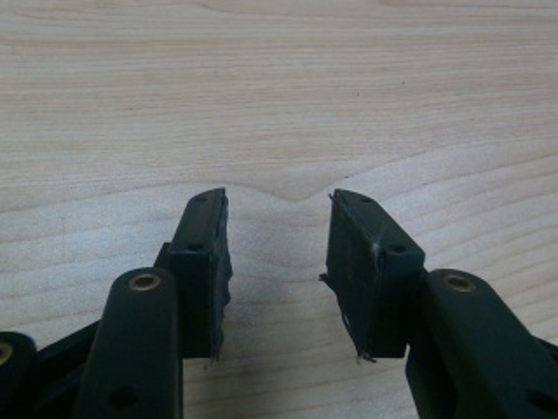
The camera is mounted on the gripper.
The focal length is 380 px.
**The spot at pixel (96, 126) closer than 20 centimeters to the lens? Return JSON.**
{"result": true}

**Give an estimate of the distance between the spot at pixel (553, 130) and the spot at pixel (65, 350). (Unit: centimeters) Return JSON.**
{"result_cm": 20}

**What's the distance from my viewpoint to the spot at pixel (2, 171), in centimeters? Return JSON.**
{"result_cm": 12}

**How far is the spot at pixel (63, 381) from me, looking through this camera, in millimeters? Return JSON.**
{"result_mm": 59}

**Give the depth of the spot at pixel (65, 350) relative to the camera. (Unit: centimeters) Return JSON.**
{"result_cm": 6}

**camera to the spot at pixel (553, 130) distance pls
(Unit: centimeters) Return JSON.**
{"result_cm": 17}

